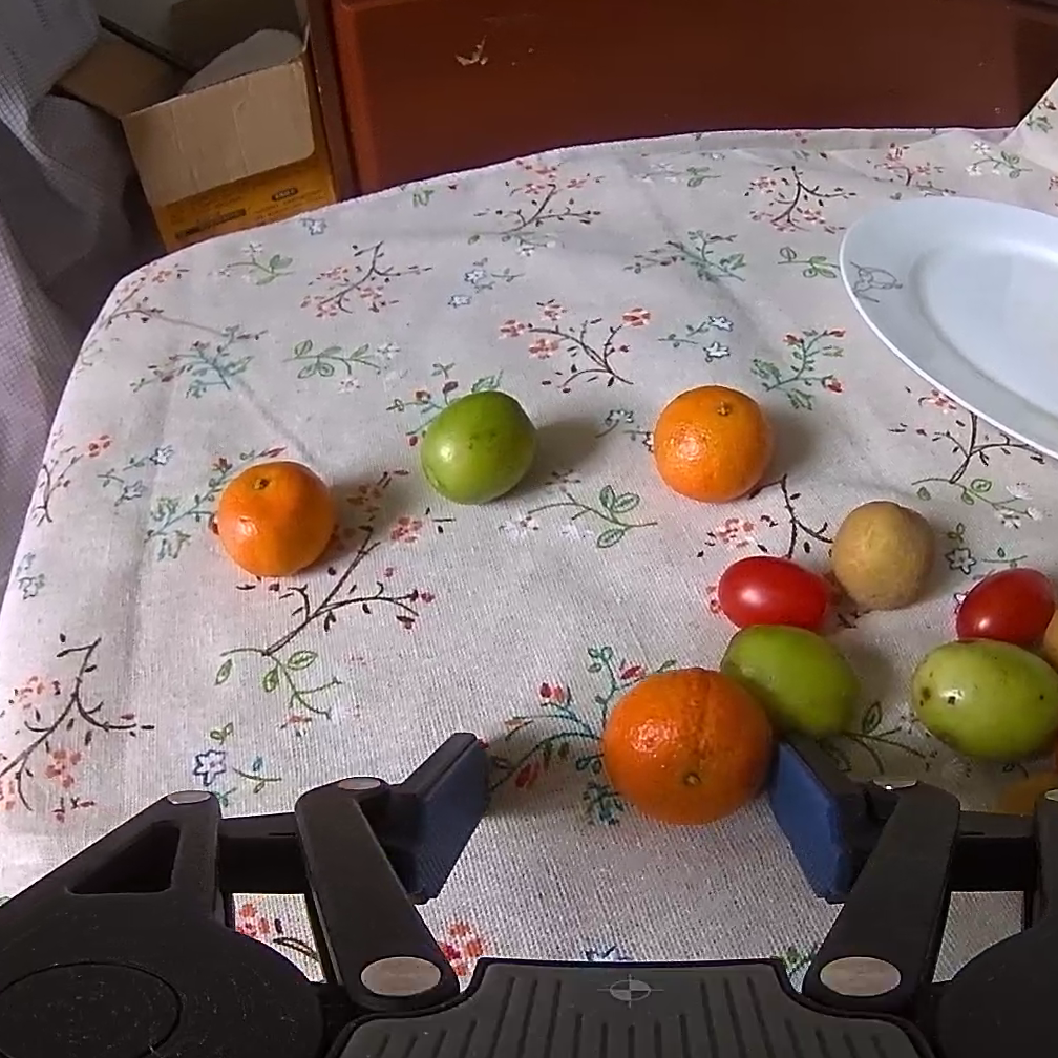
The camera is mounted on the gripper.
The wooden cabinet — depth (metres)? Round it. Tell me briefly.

Around 0.33m.

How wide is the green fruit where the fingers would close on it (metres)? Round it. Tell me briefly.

Approximately 0.03m.

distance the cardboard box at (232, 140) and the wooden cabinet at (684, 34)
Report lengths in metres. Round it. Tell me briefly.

Approximately 0.29m.

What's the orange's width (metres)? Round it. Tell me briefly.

Around 0.03m across.

